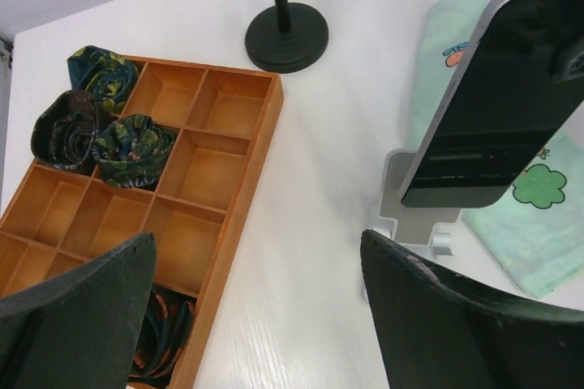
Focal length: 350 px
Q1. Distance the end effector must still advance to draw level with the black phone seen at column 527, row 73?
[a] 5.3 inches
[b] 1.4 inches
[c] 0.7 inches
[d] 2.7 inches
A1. [d]

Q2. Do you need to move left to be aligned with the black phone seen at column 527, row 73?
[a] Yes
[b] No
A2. [b]

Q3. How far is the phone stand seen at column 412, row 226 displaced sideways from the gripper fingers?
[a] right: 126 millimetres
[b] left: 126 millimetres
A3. [a]

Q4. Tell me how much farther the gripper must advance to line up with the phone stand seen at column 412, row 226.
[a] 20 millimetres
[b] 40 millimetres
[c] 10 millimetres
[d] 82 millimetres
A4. [d]

